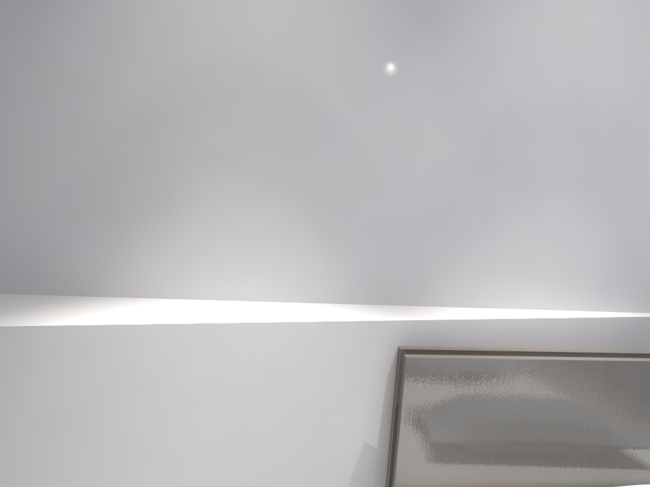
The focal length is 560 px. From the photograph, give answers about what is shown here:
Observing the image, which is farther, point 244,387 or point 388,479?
point 388,479

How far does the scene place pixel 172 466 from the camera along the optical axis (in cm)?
152

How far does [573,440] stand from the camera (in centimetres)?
165

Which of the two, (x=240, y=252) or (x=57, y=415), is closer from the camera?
(x=57, y=415)

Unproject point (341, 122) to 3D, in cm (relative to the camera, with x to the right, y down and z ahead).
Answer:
(5, -35, 160)

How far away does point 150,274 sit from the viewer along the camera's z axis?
5.30 feet

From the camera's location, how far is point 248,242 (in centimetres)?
163

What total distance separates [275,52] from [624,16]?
103cm

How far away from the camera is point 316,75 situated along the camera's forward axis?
157 cm

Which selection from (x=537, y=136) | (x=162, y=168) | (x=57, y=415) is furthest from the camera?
(x=537, y=136)

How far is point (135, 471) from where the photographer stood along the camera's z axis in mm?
1497

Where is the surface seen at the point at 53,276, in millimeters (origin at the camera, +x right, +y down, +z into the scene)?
(-763, 92, 1580)

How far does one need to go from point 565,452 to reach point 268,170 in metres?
1.20

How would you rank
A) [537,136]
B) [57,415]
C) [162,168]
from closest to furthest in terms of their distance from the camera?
[57,415] < [162,168] < [537,136]

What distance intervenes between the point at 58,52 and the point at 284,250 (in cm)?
80

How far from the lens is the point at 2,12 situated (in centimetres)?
143

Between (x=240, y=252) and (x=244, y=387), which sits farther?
(x=240, y=252)

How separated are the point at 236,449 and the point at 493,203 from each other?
1.04 meters

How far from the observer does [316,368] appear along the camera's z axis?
157 cm

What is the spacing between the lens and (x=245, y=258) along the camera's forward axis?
1.64 meters

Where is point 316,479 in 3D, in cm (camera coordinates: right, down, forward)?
(-2, 69, 164)

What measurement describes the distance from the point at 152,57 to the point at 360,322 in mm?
912

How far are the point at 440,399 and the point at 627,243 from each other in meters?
0.81
